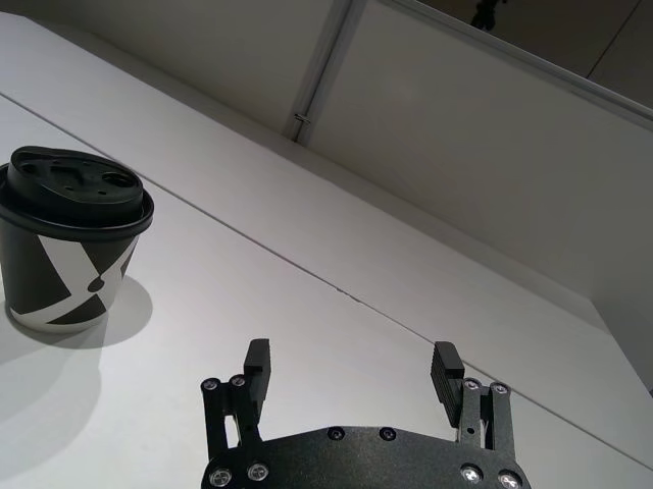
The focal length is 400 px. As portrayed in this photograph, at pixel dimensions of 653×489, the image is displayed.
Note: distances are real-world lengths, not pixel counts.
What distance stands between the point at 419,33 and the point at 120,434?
2.438ft

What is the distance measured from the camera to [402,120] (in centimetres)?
78.4

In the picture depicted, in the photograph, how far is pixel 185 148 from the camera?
23.57 inches

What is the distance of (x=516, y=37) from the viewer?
81.3cm

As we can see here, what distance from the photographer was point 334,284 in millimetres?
472

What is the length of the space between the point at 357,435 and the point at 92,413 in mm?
204

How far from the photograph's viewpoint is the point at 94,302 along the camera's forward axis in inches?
10.69

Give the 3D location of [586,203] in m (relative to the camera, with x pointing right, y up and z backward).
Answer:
(0.482, 0.078, -0.743)

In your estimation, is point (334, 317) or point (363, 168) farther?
point (363, 168)

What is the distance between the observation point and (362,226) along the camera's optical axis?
639 mm

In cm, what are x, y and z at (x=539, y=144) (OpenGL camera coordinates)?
(38.3, 18.4, -72.4)

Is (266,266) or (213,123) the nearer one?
(266,266)

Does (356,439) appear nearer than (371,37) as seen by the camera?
Yes

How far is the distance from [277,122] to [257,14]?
0.21 m

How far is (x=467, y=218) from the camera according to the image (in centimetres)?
82.3

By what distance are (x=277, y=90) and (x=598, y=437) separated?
78.4cm

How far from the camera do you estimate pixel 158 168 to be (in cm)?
51.8
